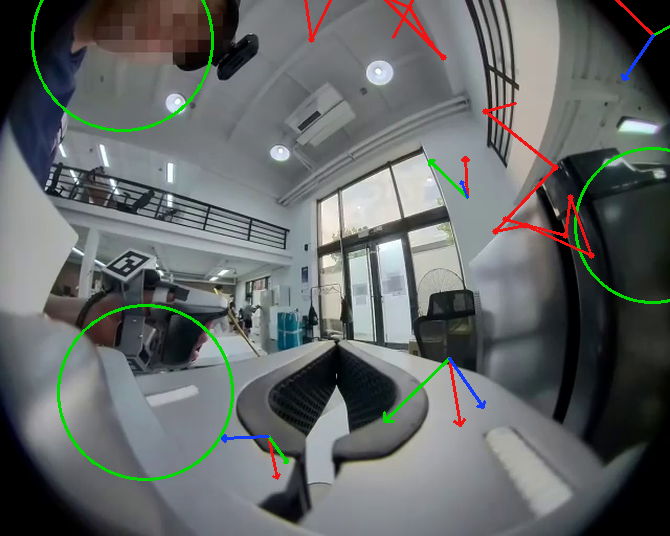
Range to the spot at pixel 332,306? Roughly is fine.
4.1 m
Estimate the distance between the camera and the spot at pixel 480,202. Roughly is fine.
2.0 m
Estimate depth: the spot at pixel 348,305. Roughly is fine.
3.6 m
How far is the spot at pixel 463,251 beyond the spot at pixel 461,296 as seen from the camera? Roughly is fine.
1.4 m
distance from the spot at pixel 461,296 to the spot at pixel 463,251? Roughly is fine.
1.9 m
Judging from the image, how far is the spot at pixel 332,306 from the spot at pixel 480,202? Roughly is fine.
3.9 m
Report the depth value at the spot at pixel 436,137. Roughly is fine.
2.6 m
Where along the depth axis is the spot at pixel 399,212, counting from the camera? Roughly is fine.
3.3 m
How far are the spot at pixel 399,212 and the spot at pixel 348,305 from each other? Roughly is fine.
2.4 m
